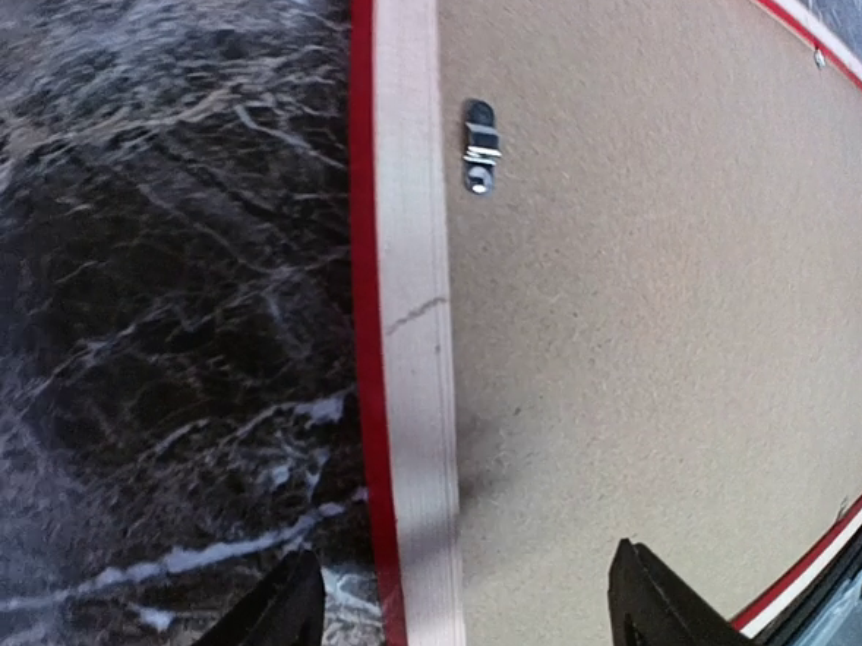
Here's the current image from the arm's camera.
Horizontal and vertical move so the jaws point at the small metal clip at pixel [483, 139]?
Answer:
To aim the arm at the small metal clip at pixel [483, 139], jog it 0.004 m to the right and 0.076 m up.
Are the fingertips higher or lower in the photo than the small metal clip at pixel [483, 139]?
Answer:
In the photo, the fingertips appear lower than the small metal clip at pixel [483, 139].
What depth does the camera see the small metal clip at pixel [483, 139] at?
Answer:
In camera coordinates, the small metal clip at pixel [483, 139] has a depth of 0.123 m.
